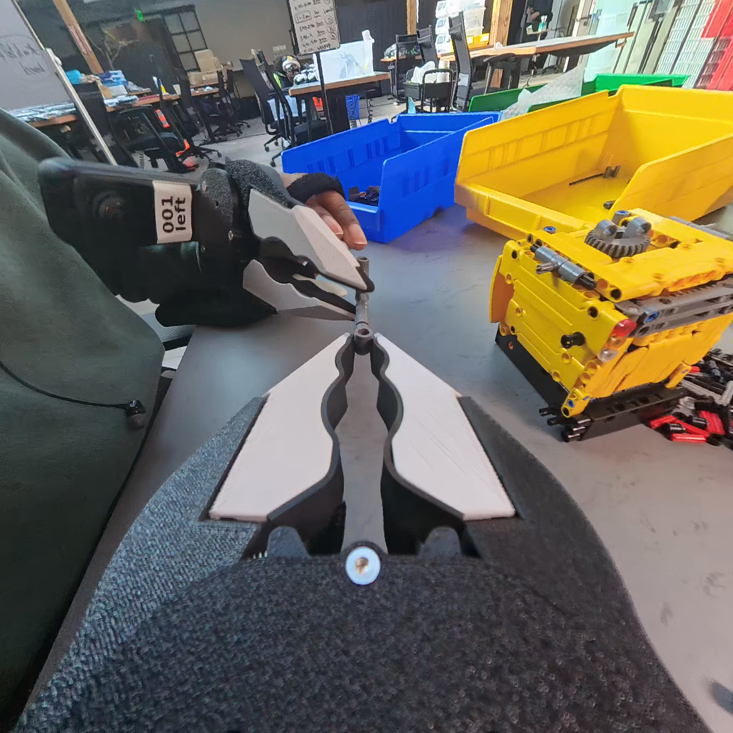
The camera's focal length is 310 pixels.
Has the spot at x=451, y=481 got more than 200 millimeters of space between it and the camera? Return a boolean.
False
Depth reading at the yellow plastic bin at x=594, y=159?
The yellow plastic bin at x=594, y=159 sits about 490 millimeters away.
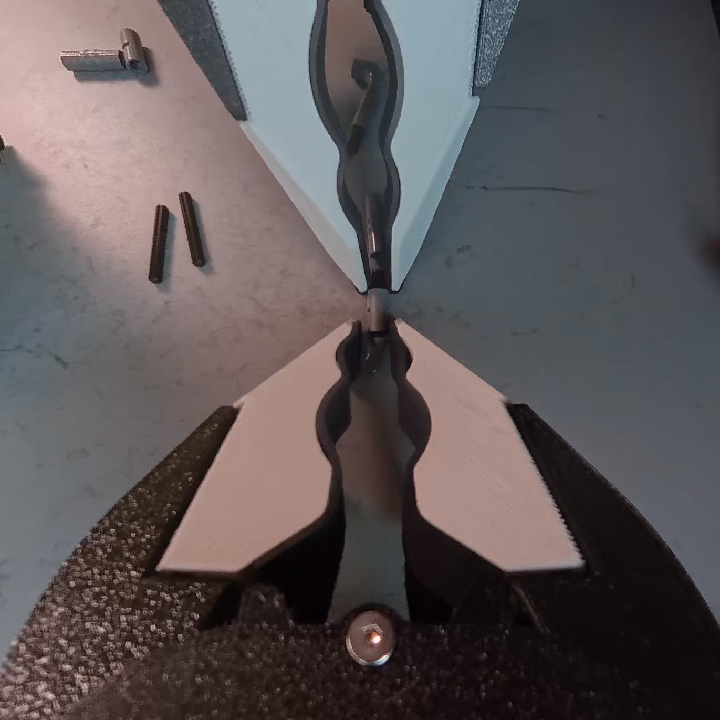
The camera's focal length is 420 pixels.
Has the spot at x=334, y=74 got more than 300 millimeters of space between it and the camera? Return a boolean.
False
Depth reading at the spot at x=529, y=228?
The spot at x=529, y=228 sits about 161 millimeters away.
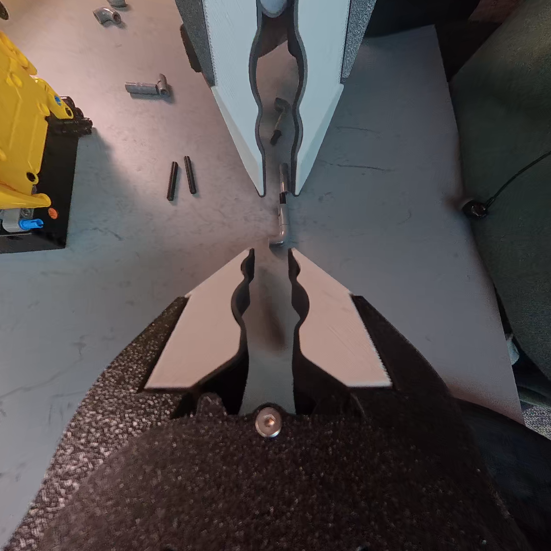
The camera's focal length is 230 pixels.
Has the spot at x=177, y=79 got more than 120 millimeters of space between it and the camera? Return a boolean.
True
Depth reading at the green chair at x=506, y=149?
The green chair at x=506, y=149 sits about 154 millimeters away.
